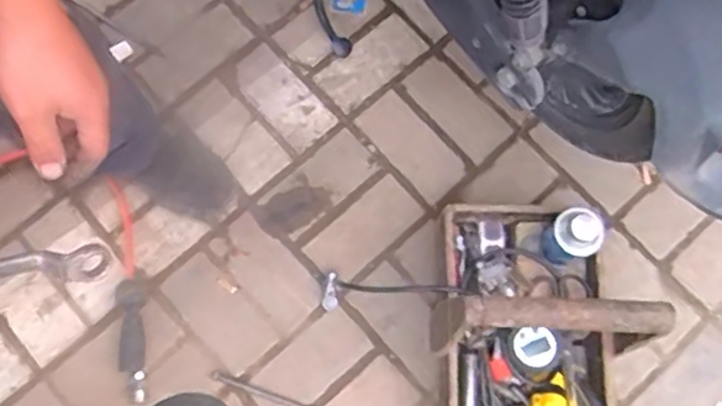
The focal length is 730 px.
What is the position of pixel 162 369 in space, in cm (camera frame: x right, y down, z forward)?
(-28.7, 24.0, 104.5)

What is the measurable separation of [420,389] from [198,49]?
65.0 cm

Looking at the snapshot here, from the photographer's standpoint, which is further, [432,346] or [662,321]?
[432,346]

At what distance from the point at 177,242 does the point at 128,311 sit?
0.407 feet

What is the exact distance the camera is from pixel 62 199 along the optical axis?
3.640ft

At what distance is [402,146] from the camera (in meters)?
1.166

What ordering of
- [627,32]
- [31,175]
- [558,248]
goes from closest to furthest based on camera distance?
1. [627,32]
2. [558,248]
3. [31,175]

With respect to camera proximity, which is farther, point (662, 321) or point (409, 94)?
point (409, 94)

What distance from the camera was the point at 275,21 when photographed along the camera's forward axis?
122.4 centimetres

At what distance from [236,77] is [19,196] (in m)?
0.386

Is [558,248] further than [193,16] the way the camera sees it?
No

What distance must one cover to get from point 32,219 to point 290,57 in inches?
18.72

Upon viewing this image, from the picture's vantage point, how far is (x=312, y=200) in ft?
3.725

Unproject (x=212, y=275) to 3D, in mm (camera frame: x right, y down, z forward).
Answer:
(-223, 109, 1094)

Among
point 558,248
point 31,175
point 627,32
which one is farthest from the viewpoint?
point 31,175

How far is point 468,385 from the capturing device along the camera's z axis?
1015 mm

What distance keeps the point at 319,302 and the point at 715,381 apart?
0.591m

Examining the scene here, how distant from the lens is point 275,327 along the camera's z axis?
107.5 cm

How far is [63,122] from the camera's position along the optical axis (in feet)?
1.668

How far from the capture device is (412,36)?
48.01 inches

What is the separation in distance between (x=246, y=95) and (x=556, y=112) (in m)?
0.485

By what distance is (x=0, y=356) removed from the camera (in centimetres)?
105.1

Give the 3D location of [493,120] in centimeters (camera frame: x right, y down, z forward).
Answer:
(21.2, -13.2, 119.1)
